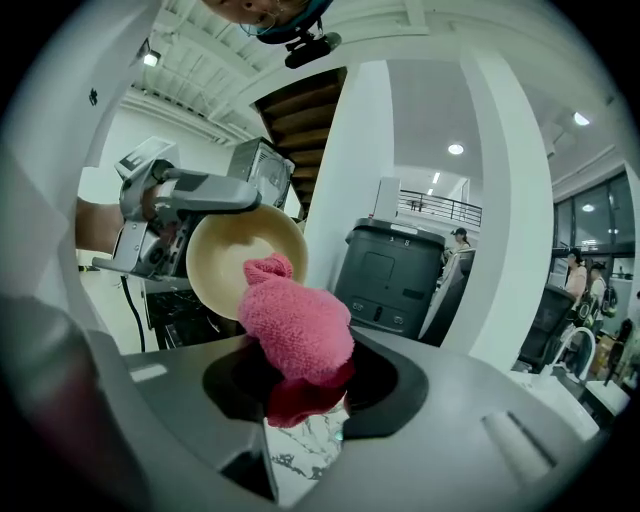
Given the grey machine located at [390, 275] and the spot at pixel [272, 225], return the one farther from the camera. grey machine located at [390, 275]
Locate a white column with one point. [345, 190]
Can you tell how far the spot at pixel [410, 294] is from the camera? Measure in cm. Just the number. 69.4
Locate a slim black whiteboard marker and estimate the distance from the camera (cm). no slim black whiteboard marker in this image
